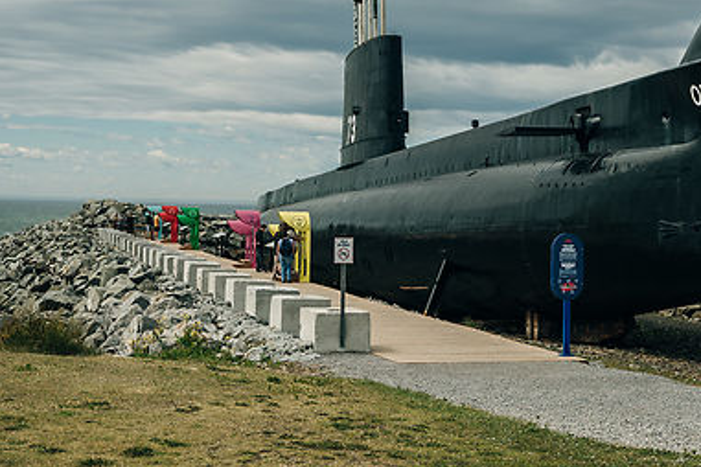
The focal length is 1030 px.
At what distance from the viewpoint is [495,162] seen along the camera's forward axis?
23.3 metres

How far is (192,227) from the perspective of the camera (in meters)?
51.5

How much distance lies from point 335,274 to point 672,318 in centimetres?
1097

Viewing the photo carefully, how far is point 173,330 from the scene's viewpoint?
20768 millimetres

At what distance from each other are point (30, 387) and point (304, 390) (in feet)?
10.4

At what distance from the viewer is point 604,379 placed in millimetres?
14184

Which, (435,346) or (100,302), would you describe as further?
(100,302)

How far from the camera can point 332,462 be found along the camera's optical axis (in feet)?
30.0

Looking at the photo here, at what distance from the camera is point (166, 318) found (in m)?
22.7

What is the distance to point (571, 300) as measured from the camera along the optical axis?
18586 mm

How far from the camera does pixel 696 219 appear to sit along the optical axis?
16836 mm

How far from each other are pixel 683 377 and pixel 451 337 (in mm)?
4947

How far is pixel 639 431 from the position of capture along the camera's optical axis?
1079cm

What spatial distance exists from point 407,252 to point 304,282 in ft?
23.8

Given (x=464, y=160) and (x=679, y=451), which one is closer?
(x=679, y=451)

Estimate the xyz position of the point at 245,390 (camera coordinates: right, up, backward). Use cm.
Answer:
(-125, -189, -1268)

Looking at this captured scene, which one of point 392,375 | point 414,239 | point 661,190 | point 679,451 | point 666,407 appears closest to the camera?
point 679,451

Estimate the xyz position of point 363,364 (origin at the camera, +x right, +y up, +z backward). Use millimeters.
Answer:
(202, -1928, -15294)

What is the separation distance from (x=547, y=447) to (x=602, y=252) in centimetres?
885

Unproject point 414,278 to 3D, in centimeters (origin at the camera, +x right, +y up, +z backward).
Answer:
(157, -109, -2500)

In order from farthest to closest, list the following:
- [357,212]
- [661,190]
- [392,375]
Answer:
[357,212], [661,190], [392,375]

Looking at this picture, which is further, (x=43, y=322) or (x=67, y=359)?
(x=43, y=322)

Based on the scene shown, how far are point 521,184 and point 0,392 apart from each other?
12.0m
